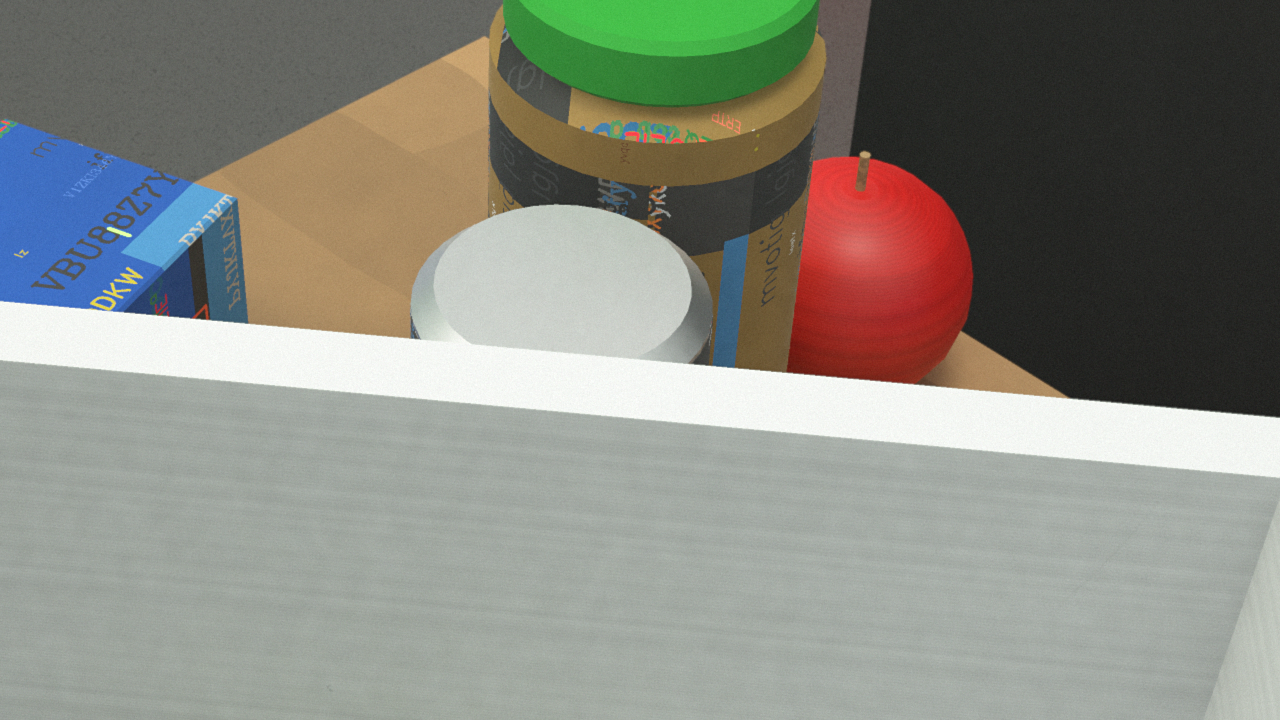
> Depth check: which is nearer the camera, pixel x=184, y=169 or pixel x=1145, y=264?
pixel x=1145, y=264
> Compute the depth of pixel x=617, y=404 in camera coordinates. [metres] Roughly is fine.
approximately 0.31 meters
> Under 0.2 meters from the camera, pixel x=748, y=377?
no
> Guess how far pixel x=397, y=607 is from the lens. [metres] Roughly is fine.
approximately 0.34 meters
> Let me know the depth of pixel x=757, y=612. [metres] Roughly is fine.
approximately 0.34 meters
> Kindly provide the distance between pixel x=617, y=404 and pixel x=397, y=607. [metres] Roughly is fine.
approximately 0.05 meters
